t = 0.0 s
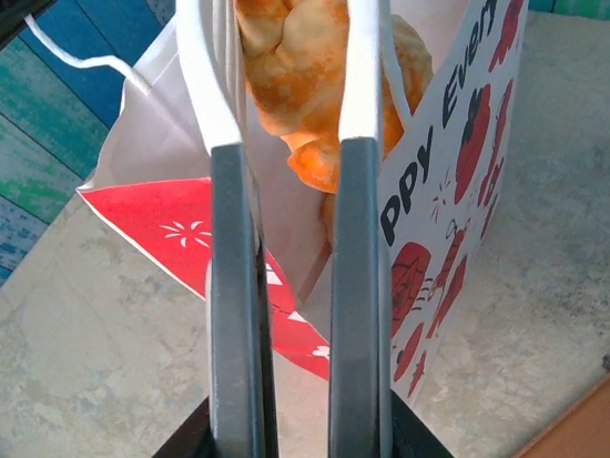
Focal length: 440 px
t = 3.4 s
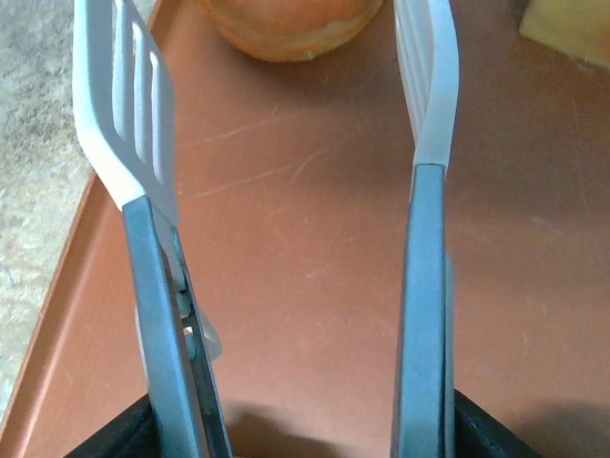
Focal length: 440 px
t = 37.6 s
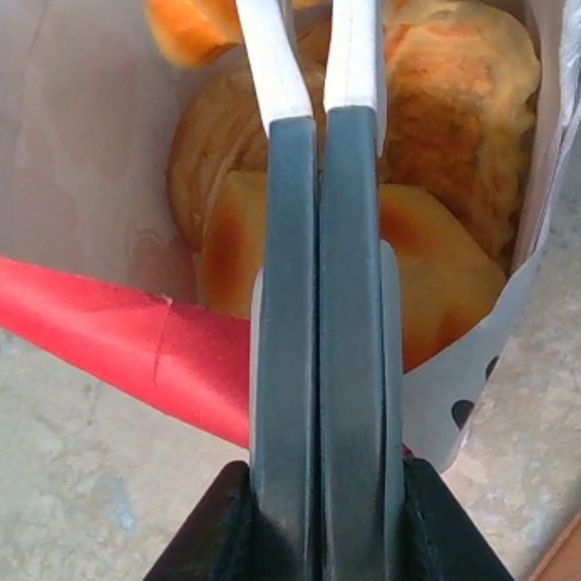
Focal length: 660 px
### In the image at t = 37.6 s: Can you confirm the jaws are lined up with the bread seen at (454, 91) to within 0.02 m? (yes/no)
no

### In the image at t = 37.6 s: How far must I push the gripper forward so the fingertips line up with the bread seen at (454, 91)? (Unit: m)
0.178

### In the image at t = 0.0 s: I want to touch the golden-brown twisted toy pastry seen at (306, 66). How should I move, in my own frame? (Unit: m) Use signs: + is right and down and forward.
0.001, -0.066, 0.064

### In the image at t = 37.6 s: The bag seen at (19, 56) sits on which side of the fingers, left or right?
left

